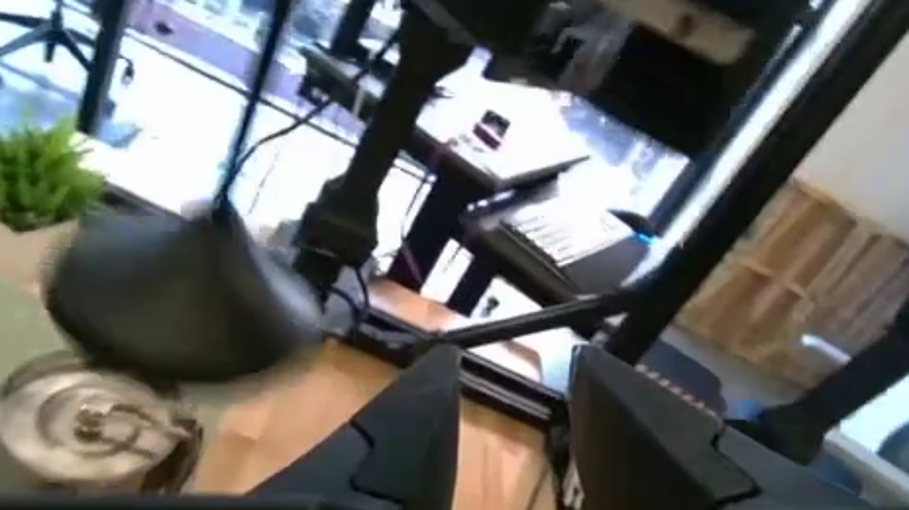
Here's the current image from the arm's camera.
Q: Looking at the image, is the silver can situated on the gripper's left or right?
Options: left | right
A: left
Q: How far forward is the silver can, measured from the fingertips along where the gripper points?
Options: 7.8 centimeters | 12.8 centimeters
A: 12.8 centimeters
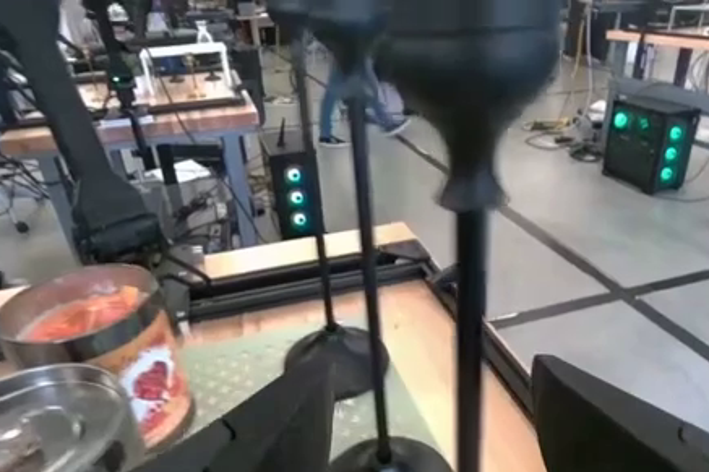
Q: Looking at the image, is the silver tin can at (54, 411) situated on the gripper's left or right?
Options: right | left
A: left
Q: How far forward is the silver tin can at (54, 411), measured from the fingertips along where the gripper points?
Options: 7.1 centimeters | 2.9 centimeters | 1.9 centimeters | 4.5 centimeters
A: 7.1 centimeters
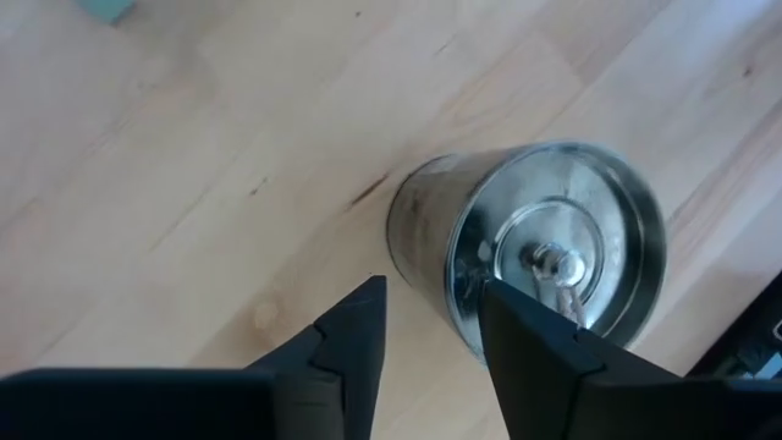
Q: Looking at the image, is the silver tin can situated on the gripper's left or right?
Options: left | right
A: right
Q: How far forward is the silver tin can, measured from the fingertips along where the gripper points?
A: 1.8 centimeters
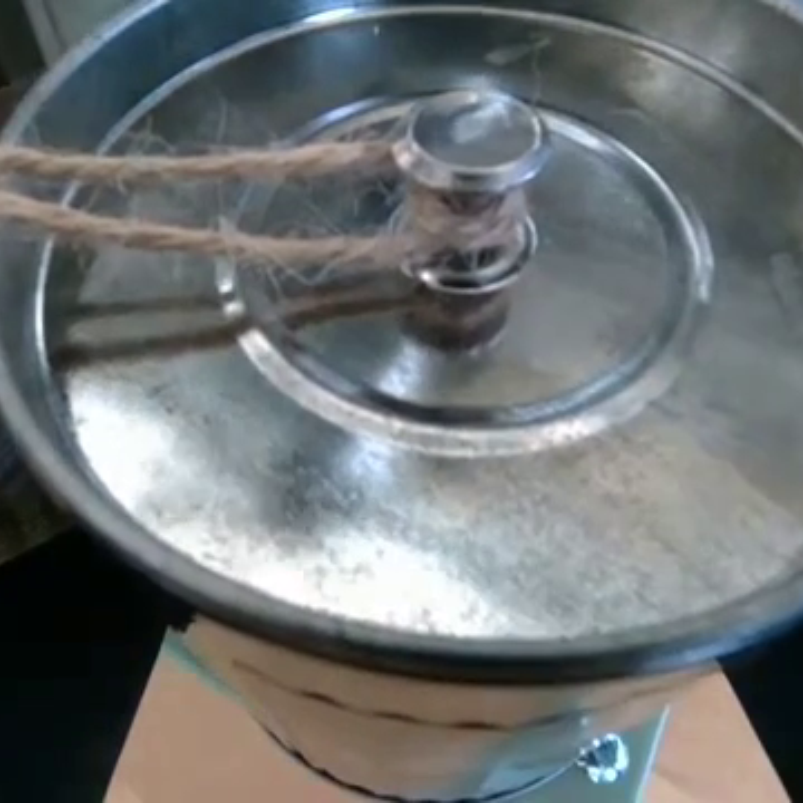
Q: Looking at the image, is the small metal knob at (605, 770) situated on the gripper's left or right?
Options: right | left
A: right
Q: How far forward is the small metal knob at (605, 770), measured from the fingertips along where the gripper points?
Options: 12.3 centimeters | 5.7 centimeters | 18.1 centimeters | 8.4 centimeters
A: 8.4 centimeters
